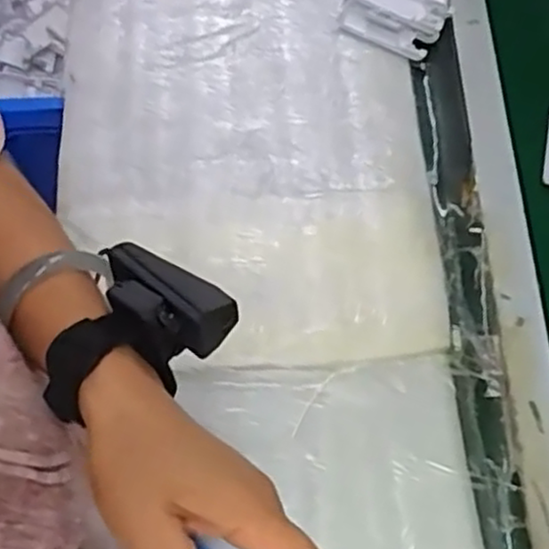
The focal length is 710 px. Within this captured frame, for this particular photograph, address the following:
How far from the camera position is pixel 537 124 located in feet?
2.44

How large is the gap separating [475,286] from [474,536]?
0.22m

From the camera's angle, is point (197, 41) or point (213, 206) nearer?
point (213, 206)

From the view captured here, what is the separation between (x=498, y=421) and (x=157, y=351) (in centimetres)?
36.2

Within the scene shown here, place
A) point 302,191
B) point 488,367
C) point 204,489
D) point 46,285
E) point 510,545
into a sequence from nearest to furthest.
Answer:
point 204,489 → point 46,285 → point 510,545 → point 488,367 → point 302,191

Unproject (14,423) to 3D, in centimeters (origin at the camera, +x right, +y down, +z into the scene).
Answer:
(-11.9, 6.8, 31.3)

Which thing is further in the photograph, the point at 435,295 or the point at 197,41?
the point at 197,41

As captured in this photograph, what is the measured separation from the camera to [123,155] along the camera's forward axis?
680mm

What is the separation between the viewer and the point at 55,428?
1.128ft

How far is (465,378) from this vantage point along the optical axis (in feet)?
1.99

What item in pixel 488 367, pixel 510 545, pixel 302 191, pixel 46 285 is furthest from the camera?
pixel 302 191

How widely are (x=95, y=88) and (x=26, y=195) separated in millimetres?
360

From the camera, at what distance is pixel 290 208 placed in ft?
2.18

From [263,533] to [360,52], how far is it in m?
0.59

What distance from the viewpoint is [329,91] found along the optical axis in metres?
0.74

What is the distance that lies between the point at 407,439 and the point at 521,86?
41.3 cm

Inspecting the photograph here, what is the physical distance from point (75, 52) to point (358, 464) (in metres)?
0.51

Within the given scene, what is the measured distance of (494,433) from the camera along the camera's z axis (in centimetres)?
59.0

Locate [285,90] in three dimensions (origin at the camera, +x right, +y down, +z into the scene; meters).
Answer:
(0.010, -0.189, 0.733)

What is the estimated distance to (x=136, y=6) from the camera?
30.57 inches

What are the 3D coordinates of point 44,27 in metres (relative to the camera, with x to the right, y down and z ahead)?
(-0.292, -0.313, 0.886)

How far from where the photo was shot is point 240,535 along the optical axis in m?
0.28
